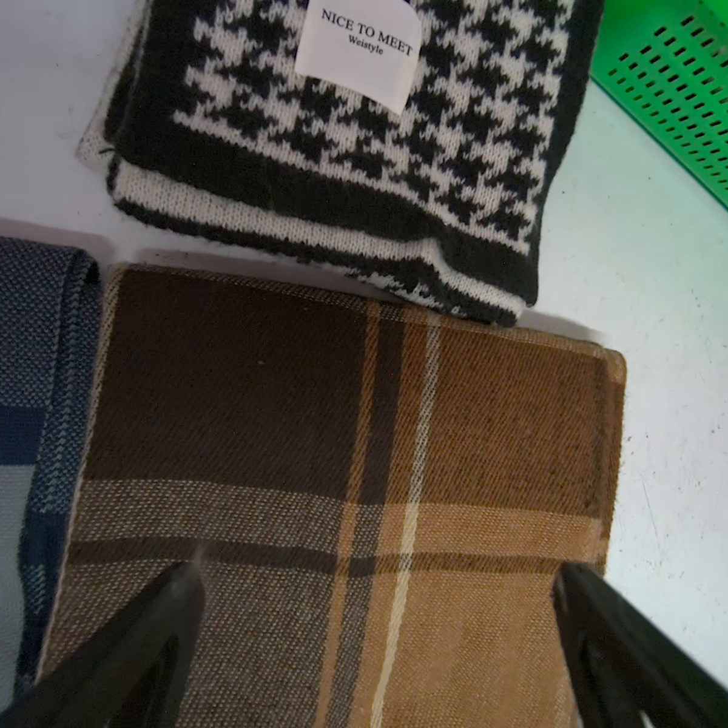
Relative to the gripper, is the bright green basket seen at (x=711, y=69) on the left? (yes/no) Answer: No
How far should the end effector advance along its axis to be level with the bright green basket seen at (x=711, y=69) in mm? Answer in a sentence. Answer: Along where the gripper points, the separation between its tips and the bright green basket seen at (x=711, y=69) is 183 mm.
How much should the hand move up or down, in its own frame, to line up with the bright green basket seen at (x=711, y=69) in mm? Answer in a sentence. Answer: The gripper-frame vertical offset from the gripper line to the bright green basket seen at (x=711, y=69) comes out to 118 mm up.
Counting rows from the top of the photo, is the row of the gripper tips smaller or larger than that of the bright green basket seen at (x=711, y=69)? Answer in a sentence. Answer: The row number is larger for the gripper tips.
